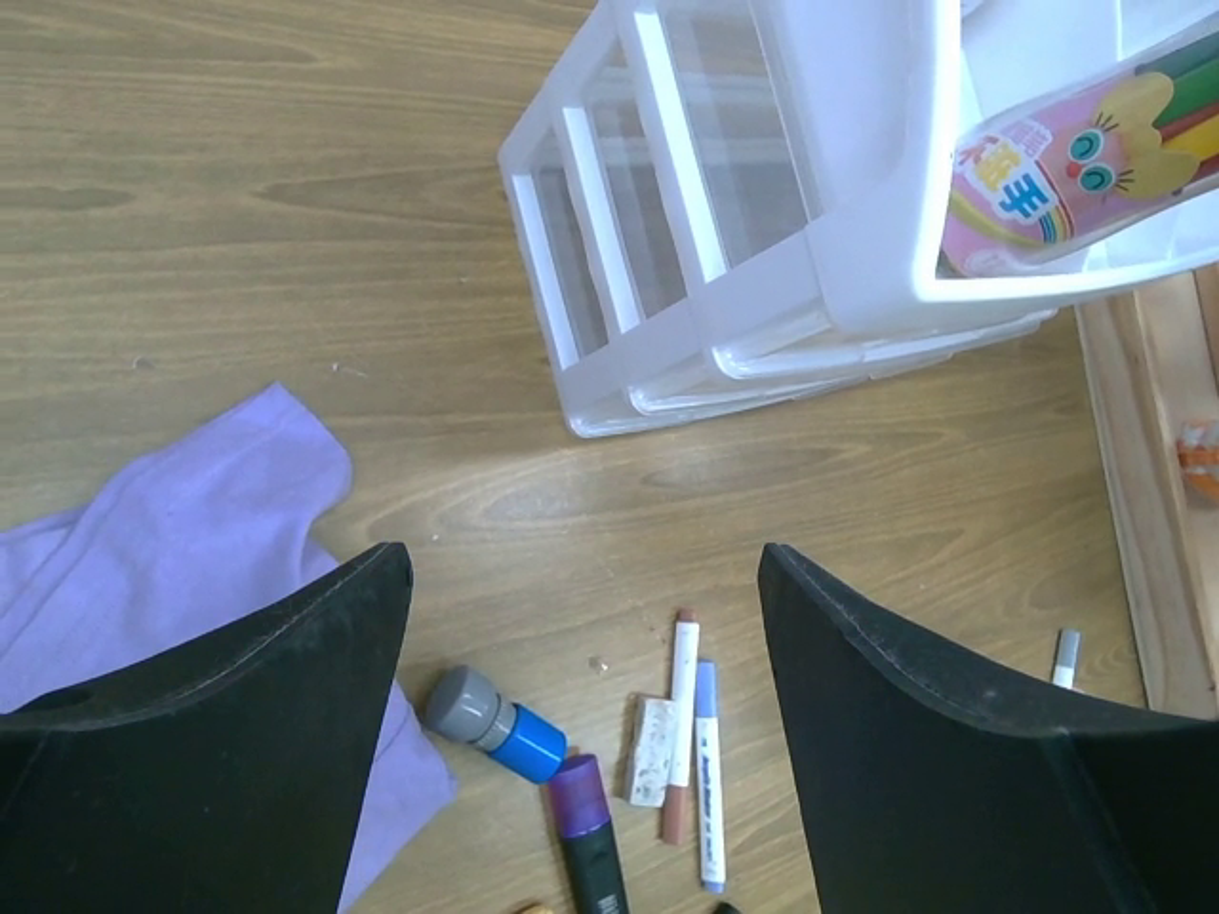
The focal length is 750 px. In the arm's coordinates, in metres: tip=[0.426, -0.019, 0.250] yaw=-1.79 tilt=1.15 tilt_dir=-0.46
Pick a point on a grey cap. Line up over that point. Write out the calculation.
Grey cap: at (492, 724)
Spot straight below the gripper: (369, 599)
Error right in the image ≈ 0.052 m
Error up in the image ≈ -0.056 m
Image right, in the arm's axes = (cos(yaw), sin(yaw)) = (cos(-1.79), sin(-1.79)) = (-0.217, -0.976)
Image up, in the arm's axes = (-sin(yaw), cos(yaw)) = (0.976, -0.217)
Move = error right × image right + error up × image up = 0.052 × (-0.217, -0.976) + (-0.056) × (0.976, -0.217) = (-0.066, -0.039) m
New position = tip + move = (0.426, -0.019) + (-0.066, -0.039) = (0.360, -0.058) m
Length of the move = √((-0.066)² + (-0.039)²) = 0.077 m
Lined up before the move (within 0.02 m)? 0.077 ≥ 0.02, so no
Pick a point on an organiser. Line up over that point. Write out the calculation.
Organiser: at (762, 212)
Spot straight below the gripper: (369, 599)
Error right in the image ≈ 0.102 m
Error up in the image ≈ 0.137 m
Image right, in the arm's axes = (cos(yaw), sin(yaw)) = (cos(-1.79), sin(-1.79)) = (-0.217, -0.976)
Image up, in the arm's axes = (-sin(yaw), cos(yaw)) = (0.976, -0.217)
Move = error right × image right + error up × image up = 0.102 × (-0.217, -0.976) + 0.137 × (0.976, -0.217) = (0.112, -0.129) m
New position = tip + move = (0.426, -0.019) + (0.112, -0.129) = (0.538, -0.148) m
Length of the move = √(0.112² + (-0.129)²) = 0.171 m
Lined up before the move (within 0.02 m)? 0.171 ≥ 0.02, so no
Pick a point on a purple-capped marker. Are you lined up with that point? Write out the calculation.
Purple-capped marker: at (593, 838)
Spot straight below the gripper: (369, 599)
Error right in the image ≈ 0.111 m
Error up in the image ≈ -0.115 m
Image right, in the arm's axes = (cos(yaw), sin(yaw)) = (cos(-1.79), sin(-1.79)) = (-0.217, -0.976)
Image up, in the arm's axes = (-sin(yaw), cos(yaw)) = (0.976, -0.217)
Move = error right × image right + error up × image up = 0.111 × (-0.217, -0.976) + (-0.115) × (0.976, -0.217) = (-0.136, -0.083) m
New position = tip + move = (0.426, -0.019) + (-0.136, -0.083) = (0.290, -0.102) m
Length of the move = √((-0.136)² + (-0.083)²) = 0.159 m
Lined up (within 0.02 m)? 0.159 ≥ 0.02, so no
